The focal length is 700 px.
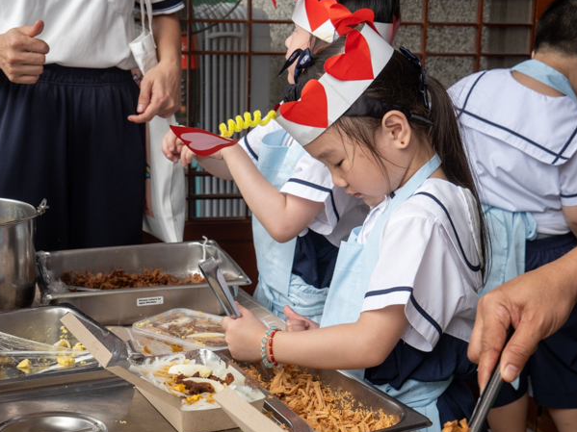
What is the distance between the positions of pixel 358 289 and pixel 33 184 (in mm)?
993

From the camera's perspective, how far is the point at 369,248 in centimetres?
136

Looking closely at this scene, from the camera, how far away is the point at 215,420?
1026 millimetres

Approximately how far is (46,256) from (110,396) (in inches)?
28.2

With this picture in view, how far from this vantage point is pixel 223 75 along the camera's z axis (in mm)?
2962

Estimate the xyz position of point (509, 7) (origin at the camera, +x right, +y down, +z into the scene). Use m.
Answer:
(0.96, -0.91, 3.00)

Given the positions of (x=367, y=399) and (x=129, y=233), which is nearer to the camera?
(x=367, y=399)

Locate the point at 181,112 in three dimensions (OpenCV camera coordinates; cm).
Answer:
(-45, -44, 297)

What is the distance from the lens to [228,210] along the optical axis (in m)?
3.12

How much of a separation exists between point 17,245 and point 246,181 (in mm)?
543

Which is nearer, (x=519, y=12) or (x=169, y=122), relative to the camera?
(x=169, y=122)

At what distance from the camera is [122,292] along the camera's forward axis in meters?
1.58

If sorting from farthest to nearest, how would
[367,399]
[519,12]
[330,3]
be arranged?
[519,12] > [330,3] > [367,399]

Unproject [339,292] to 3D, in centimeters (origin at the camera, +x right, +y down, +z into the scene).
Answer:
(10, 16, 143)

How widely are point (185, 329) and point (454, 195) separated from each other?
2.06 ft

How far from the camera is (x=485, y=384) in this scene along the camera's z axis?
82cm

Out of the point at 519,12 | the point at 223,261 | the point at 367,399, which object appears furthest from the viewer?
the point at 519,12

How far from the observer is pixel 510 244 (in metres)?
2.15

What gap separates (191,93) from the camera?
9.66 feet

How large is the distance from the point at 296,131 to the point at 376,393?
511mm

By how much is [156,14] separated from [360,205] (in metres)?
0.90

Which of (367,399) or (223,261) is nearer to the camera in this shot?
(367,399)

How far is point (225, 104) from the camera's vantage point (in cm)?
298
